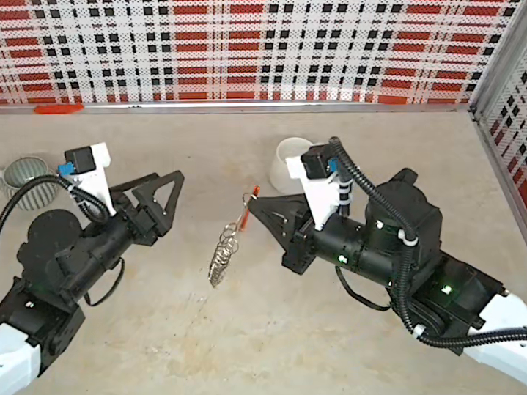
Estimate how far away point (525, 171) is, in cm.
112.3
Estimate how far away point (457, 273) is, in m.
0.553
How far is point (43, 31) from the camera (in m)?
1.137
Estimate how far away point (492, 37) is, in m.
1.143
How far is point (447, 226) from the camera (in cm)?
103.1
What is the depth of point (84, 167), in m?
0.649
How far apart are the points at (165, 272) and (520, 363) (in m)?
0.601
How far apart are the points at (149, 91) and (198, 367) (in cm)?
66.8
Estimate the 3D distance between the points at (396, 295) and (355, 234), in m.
0.080
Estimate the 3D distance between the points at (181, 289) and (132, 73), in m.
0.534
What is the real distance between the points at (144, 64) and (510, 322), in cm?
91.4
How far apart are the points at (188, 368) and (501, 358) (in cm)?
49.1
